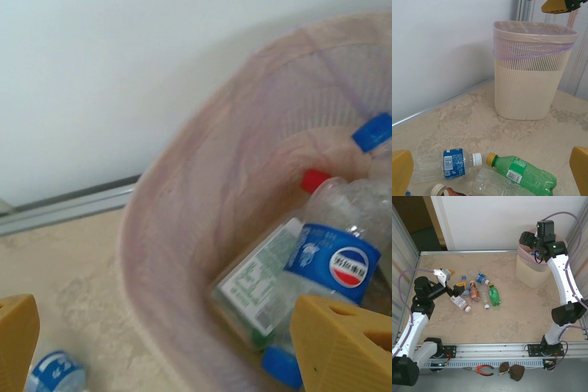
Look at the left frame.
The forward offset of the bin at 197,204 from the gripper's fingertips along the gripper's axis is 6.1 inches.
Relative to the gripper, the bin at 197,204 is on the right.
